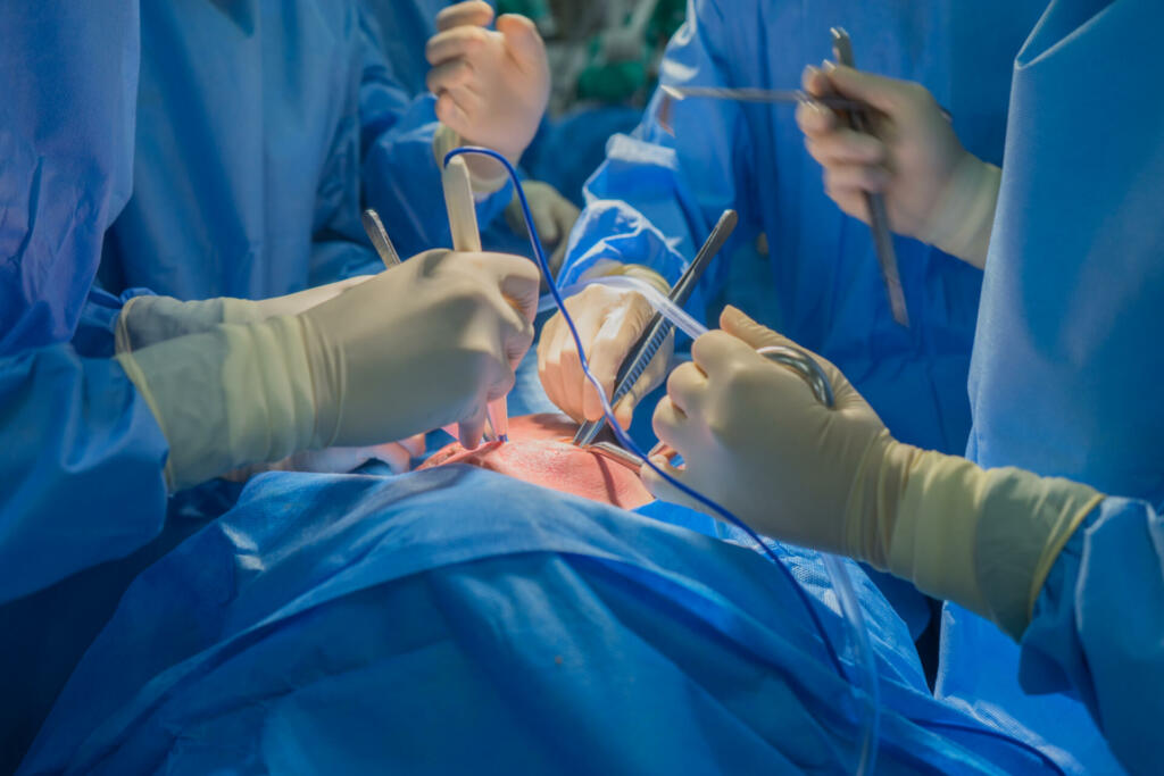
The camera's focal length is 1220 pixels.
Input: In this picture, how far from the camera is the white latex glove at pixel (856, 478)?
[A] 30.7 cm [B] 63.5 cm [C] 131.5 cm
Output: [B]
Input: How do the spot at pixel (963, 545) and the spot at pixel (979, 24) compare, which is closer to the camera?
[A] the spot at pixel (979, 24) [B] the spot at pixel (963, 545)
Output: [B]
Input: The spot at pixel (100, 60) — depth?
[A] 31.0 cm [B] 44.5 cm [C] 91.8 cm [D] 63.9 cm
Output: [D]
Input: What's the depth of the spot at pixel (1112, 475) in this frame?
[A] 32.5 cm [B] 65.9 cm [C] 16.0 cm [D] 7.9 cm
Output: [B]
